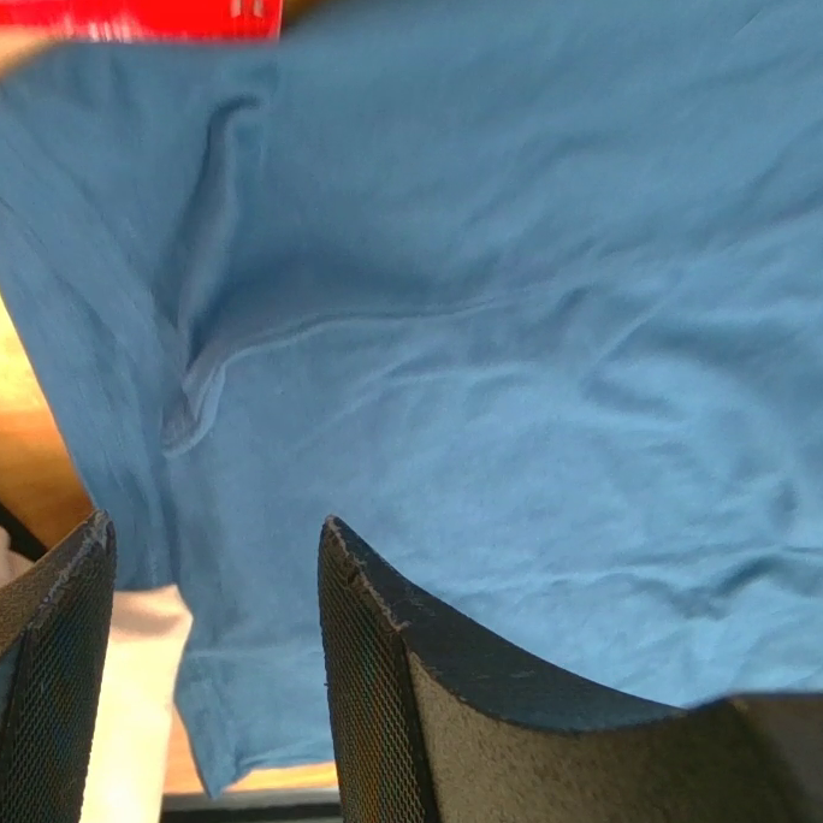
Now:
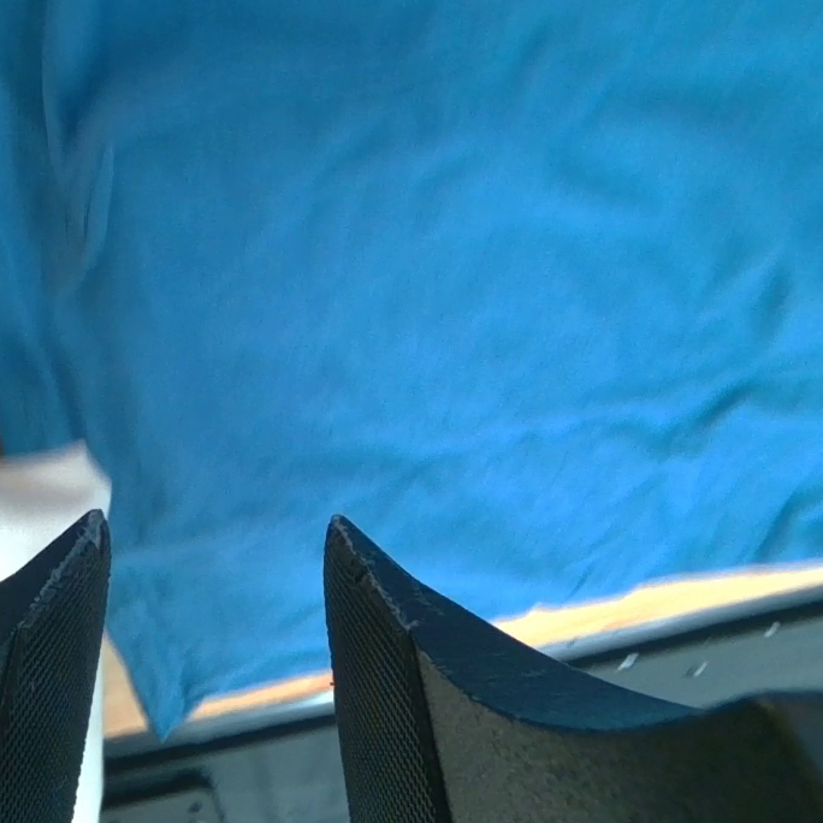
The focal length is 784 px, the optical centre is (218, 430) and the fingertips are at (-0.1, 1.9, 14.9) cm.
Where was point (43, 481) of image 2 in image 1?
[144, 606]
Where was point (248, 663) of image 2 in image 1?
[294, 742]
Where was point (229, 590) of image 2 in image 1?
[284, 683]
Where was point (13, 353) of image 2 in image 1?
[132, 487]
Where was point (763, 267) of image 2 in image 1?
[778, 475]
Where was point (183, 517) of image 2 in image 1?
[251, 629]
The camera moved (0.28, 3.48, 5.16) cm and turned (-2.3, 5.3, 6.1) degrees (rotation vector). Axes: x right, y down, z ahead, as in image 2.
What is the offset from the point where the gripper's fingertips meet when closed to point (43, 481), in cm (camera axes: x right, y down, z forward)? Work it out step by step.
In image 1: (144, 606)
Lens distortion: small
Corrected for the turn = (144, 606) rotated by (2.3, -5.3, -6.1) degrees = (89, 586)
Parallax in y = 586 − 481 = 105 px
Pixels from centre = 586 − 430 = 156 px
Depth = (focal length × move down − pixels from centre × move ahead) ÷ parallax = (784 × 3.48 − 156 × 5.16) ÷ 105 = (2728.32 − 804.96) ÷ 105 = 1923.36 ÷ 105 = 18.3 cm
Right of the camera = (x − centre x) × depth ÷ focal length = (43 − 218) × 18.3 ÷ 784 = -4.1 cm
Down from the camera = (y − centre y) × depth ÷ focal length = (481 − 430) × 18.3 ÷ 784 = 1.2 cm
Offset = (right, down, depth) − fingertips = (-4.1, 1.2, 18.3) − (-0.1, 1.9, 14.9) = (-4.0, -0.7, 3.4) cm
Would closing now pinch that exact spot? no
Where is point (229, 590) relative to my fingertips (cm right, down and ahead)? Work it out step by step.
In image 1: (284, 683)
Lens distortion: small
Corrected for the turn = (284, 683) rotated by (2.3, -5.3, -6.1) degrees = (235, 643)
Parallax in y = 643 − 590 = 53 px
Pixels from centre = 643 − 430 = 213 px
Depth = (focal length × move down − pixels from centre × move ahead) ÷ parallax = (784 × 3.48 − 213 × 5.16) ÷ 53 = (2728.32 − 1099.08) ÷ 53 = 1629.24 ÷ 53 = 30.7 cm
Right of the camera = (x − centre x) × depth ÷ focal length = (229 − 218) × 30.7 ÷ 784 = 0.4 cm
Down from the camera = (y − centre y) × depth ÷ focal length = (590 − 430) × 30.7 ÷ 784 = 6.3 cm
Offset = (right, down, depth) − fingertips = (0.4, 6.3, 30.7) − (-0.1, 1.9, 14.9) = (0.5, 4.4, 15.8) cm
Would closing now pinch that exact spot? no
